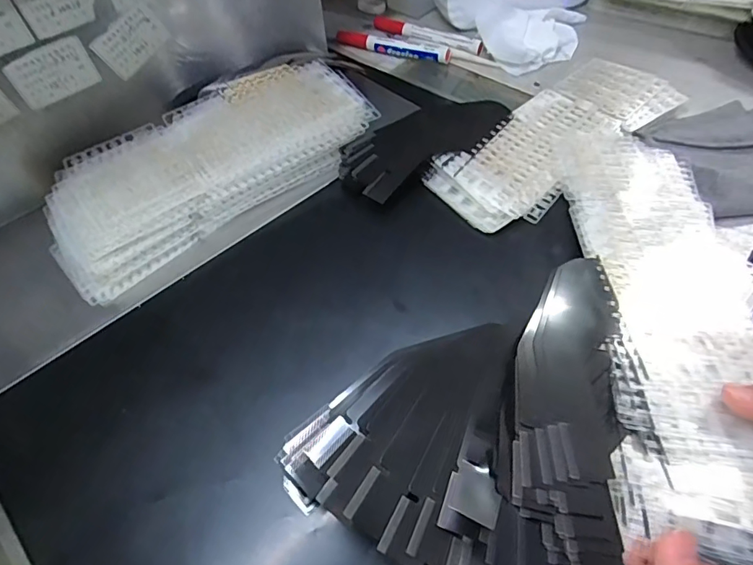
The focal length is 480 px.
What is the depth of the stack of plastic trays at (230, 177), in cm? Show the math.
Opposite edges: (54, 259), (353, 83)
Actual span ≈ 30.5 cm
Span in pixels = √((353 − 54)² + (259 − 83)²) = 347 px
Distance from the camera = focal length × actual span ÷ span in pixels = 480 × 30.5 ÷ 347 = 42.2 cm
